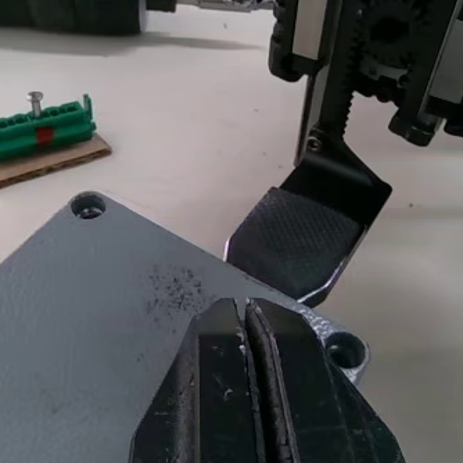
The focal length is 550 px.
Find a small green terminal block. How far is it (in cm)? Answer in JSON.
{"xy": [21, 135], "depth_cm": 20.5}
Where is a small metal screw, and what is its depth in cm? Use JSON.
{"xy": [33, 97], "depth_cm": 20.0}
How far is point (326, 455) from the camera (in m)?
0.060
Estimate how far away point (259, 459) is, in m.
0.061
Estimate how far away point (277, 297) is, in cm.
11.7
